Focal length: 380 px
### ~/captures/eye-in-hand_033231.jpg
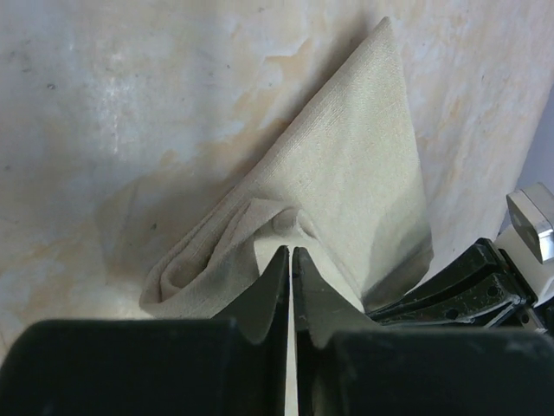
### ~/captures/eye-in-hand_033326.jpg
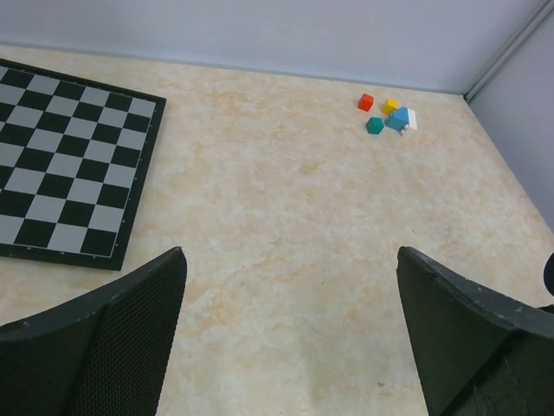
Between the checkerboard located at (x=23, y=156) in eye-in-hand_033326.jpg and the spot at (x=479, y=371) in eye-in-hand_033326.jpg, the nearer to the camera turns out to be the spot at (x=479, y=371) in eye-in-hand_033326.jpg.
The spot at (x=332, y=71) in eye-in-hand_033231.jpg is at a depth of 18.2 cm.
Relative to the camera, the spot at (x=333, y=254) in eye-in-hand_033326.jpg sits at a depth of 58.9 cm.
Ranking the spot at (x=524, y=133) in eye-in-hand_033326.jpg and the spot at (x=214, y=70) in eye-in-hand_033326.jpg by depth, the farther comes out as the spot at (x=524, y=133) in eye-in-hand_033326.jpg.
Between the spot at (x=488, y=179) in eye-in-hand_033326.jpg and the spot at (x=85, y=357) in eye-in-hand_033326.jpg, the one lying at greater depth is the spot at (x=488, y=179) in eye-in-hand_033326.jpg.
